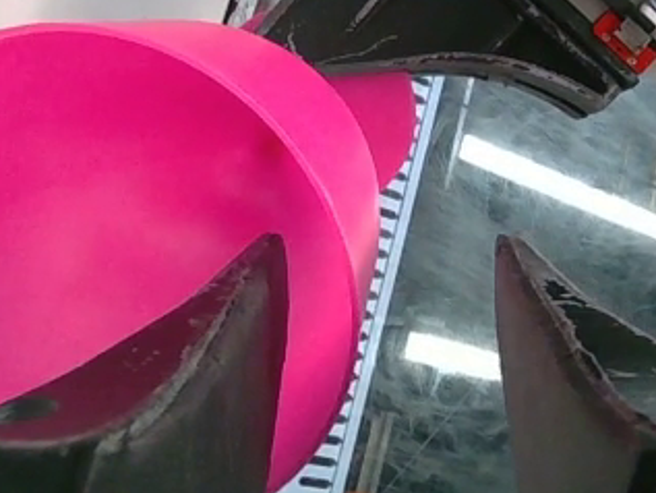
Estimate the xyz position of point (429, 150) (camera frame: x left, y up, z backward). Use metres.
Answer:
(-0.058, 0.055, -0.452)

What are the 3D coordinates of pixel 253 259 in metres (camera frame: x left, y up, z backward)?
(0.011, -0.002, -0.130)

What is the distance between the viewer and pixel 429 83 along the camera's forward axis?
17.70 inches

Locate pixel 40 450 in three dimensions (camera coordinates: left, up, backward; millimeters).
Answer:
(16, -11, -47)

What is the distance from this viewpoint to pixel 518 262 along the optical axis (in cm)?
12.5

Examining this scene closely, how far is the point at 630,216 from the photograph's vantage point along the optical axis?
0.53 meters

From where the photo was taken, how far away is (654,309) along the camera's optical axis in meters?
0.54

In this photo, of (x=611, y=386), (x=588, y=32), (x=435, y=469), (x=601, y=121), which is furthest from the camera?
(x=601, y=121)

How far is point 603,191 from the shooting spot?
0.52 m

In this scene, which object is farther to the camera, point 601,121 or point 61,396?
point 601,121

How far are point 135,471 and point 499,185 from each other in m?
0.43

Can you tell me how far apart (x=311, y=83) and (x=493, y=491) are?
38.2cm

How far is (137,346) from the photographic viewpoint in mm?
97

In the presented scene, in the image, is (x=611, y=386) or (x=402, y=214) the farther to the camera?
(x=402, y=214)

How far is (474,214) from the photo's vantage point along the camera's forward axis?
1.535ft

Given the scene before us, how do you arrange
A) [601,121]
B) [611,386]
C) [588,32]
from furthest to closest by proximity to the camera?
[601,121] > [588,32] > [611,386]

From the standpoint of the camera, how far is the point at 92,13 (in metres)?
0.37

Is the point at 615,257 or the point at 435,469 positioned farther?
the point at 615,257

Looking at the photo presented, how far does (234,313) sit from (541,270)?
0.150 feet

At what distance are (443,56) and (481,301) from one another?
0.821 feet

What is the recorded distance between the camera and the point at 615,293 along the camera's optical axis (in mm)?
523

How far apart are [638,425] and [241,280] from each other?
68 mm

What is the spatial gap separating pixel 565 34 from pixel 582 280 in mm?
308
